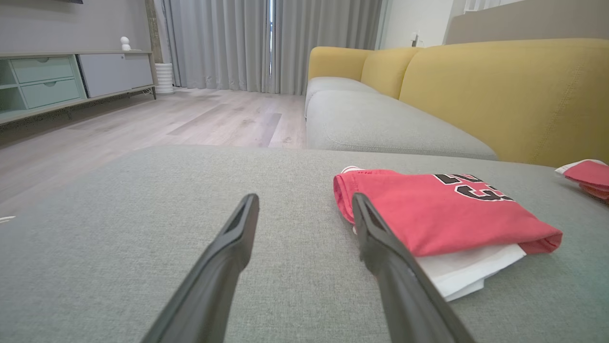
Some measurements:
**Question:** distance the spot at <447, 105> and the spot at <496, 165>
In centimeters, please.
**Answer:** A string stretched from the spot at <447, 105> to the spot at <496, 165> would measure 69.7 centimeters.

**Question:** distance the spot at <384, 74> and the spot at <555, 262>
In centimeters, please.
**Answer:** A string stretched from the spot at <384, 74> to the spot at <555, 262> would measure 193.5 centimeters.

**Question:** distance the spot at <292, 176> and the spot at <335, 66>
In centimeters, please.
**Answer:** A string stretched from the spot at <292, 176> to the spot at <335, 66> would measure 262.4 centimeters.

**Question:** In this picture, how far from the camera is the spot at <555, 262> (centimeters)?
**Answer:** Relative to the camera, the spot at <555, 262> sits at a depth of 22.4 centimeters.

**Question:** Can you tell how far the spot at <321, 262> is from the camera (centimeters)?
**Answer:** The depth of the spot at <321, 262> is 21.2 centimeters.

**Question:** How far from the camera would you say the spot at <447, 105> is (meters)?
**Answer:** The spot at <447, 105> has a depth from the camera of 1.055 meters.

